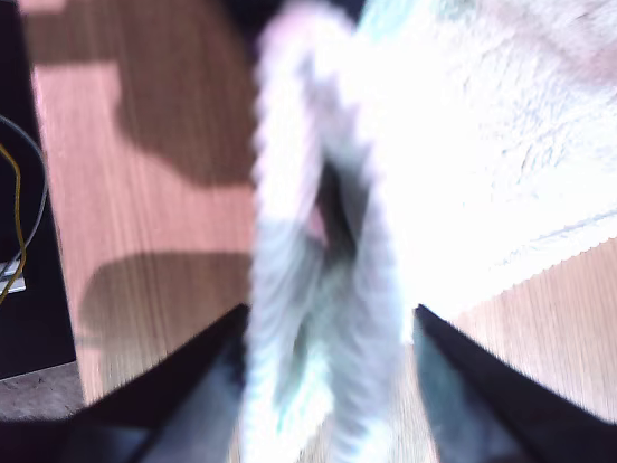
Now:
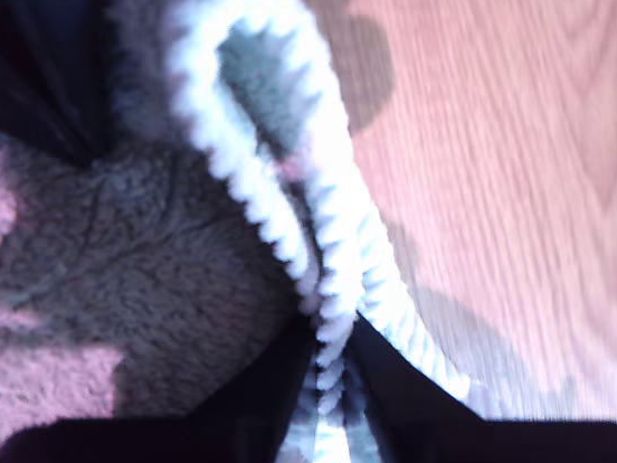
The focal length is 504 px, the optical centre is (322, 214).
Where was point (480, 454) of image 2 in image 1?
on the gripper
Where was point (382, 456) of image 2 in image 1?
on the gripper
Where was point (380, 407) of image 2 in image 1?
on the gripper
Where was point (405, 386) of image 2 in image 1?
on the gripper
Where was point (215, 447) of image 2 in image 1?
on the gripper
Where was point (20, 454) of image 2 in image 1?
on the gripper
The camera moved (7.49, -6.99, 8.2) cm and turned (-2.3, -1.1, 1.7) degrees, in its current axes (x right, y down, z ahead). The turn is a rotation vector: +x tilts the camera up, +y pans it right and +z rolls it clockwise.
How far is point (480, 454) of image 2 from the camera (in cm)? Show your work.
Match in image 1: it moves with the camera, so can't triangulate
Estimated depth ~ 5.3 cm
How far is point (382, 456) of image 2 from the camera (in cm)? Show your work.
Match in image 1: it moves with the camera, so can't triangulate
Estimated depth ~ 8.3 cm
